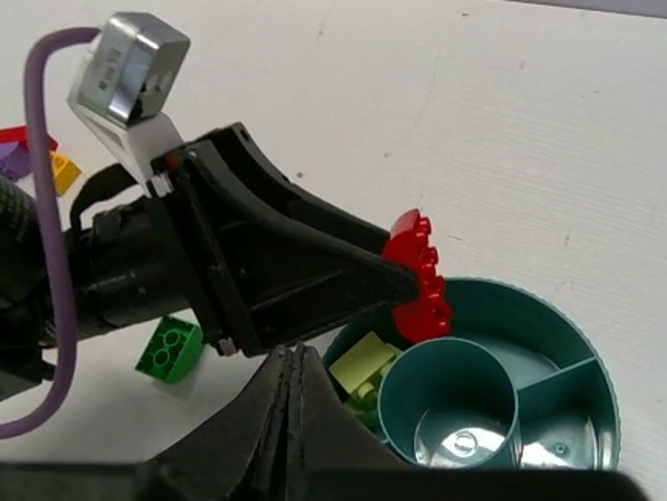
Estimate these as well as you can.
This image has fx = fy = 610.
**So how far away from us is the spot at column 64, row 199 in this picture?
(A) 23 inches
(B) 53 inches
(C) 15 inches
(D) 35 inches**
(A)

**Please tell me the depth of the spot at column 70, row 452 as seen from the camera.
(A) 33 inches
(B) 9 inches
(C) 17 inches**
(C)

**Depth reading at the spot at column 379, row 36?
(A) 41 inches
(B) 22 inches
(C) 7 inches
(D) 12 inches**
(B)

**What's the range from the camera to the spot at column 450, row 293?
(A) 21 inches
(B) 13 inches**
(B)

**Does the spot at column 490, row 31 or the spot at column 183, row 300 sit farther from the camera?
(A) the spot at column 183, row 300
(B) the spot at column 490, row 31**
(B)

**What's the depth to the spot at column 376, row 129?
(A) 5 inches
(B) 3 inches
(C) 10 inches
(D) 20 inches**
(D)

